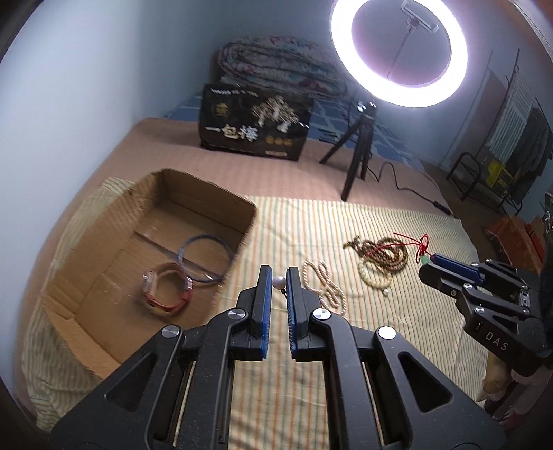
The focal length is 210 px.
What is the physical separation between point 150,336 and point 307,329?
20.1 centimetres

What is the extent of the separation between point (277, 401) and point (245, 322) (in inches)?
7.05

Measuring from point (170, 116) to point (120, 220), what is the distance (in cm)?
52.0

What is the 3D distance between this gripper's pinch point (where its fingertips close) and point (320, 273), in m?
0.167

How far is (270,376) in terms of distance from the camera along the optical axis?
182 millimetres

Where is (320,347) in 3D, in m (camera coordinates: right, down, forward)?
(0.015, 0.045, 0.063)

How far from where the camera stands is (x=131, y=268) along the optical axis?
0.722 ft

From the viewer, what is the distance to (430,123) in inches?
54.91

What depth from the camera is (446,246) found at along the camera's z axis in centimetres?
37.8

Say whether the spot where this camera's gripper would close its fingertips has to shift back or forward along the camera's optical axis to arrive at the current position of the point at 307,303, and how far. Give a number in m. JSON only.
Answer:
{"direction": "back", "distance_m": 0.045}

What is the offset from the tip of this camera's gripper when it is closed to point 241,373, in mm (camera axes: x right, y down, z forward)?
(-37, 129, 49)

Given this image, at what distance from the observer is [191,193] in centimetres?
28.6

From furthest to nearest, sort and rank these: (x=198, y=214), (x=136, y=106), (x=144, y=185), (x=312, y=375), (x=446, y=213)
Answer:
1. (x=446, y=213)
2. (x=136, y=106)
3. (x=198, y=214)
4. (x=144, y=185)
5. (x=312, y=375)

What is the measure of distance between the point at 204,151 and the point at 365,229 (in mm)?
369

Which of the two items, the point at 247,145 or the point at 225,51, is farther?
the point at 225,51

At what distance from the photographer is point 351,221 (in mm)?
368

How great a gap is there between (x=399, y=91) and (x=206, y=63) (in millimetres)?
901

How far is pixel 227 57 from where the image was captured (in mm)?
808

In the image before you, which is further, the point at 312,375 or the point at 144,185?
the point at 144,185

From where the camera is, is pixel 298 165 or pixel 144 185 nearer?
pixel 144 185

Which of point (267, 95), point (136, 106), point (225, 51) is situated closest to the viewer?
point (267, 95)

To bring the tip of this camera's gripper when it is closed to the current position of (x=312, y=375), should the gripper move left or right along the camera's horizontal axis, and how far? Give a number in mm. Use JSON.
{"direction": "right", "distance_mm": 40}

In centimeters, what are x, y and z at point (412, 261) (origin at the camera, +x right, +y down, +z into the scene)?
(24.8, 7.9, 32.8)

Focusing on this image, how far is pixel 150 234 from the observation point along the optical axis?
0.257 m

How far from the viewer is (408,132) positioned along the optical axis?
1.493 metres

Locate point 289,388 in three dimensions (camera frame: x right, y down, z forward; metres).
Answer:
(0.014, 0.183, 0.175)

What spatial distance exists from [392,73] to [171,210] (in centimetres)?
43.6
